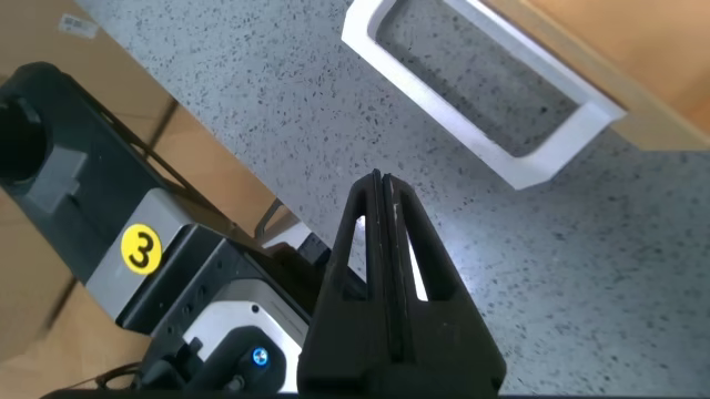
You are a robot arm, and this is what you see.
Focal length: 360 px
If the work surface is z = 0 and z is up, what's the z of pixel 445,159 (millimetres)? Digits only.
0
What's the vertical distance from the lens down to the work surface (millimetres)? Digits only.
238
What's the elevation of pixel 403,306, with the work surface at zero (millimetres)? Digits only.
162
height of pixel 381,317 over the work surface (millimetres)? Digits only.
166
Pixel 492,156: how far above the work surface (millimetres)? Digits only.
33
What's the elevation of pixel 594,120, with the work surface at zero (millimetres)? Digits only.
35
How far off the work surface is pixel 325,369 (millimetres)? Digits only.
180
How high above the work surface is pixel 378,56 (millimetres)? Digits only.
32
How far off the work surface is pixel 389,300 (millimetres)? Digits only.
162
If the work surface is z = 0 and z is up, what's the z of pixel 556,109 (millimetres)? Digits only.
0
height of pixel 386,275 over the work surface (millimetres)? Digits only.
155
